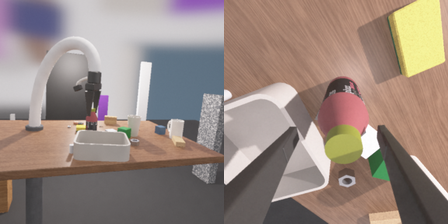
[INFO] depth to the point at (311, 73): 22.0 cm
[INFO] Euclidean the bin seen at (258, 130)–the sponge seen at (417, 36): 31.4 cm
[INFO] depth difference (the sponge seen at (417, 36) farther than the bottle seen at (343, 115)): 5.1 cm
[INFO] spatial distance the cube seen at (369, 142) to the nut seen at (346, 174): 12.1 cm
[INFO] shallower of the cube seen at (369, 142) and the bin seen at (258, 130): The cube
